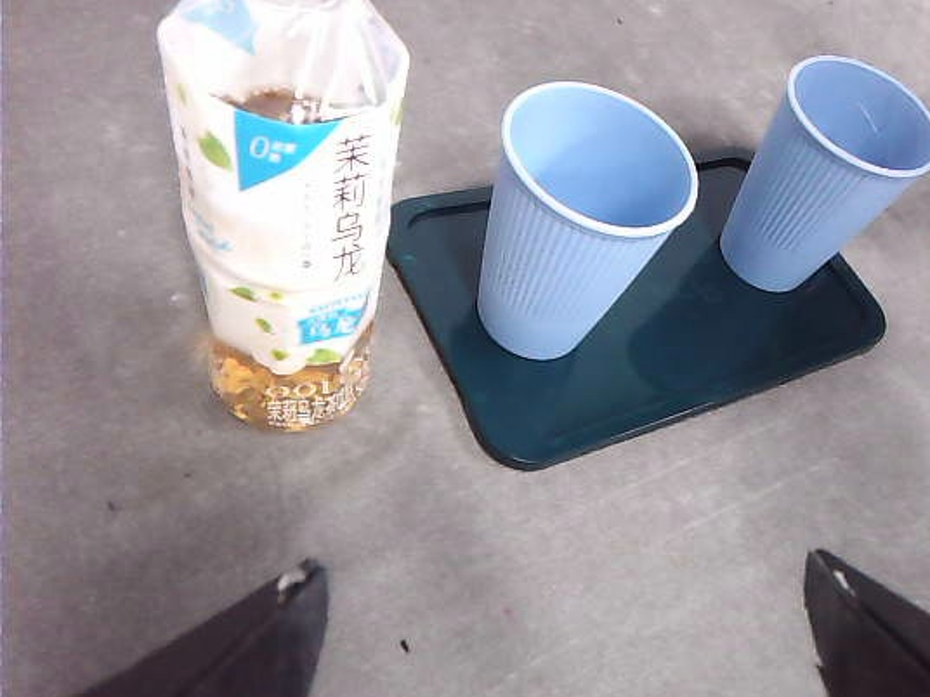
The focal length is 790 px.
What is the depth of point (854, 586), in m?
0.11
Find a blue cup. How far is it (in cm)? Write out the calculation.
Location: (826, 179)
Endpoints: (772, 124), (863, 226)
Size in pixels = √((863 − 772)² + (226 − 124)²) = 137 px
Real size ≈ 7.1 cm
Distance = focal length × real size / size in pixels = 790 × 7.1 / 137 = 40.9 cm
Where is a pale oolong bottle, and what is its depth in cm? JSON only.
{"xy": [283, 66], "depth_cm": 19.8}
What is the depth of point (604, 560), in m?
0.34
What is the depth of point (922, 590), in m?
0.39
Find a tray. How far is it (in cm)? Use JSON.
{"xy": [691, 340], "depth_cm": 42.1}
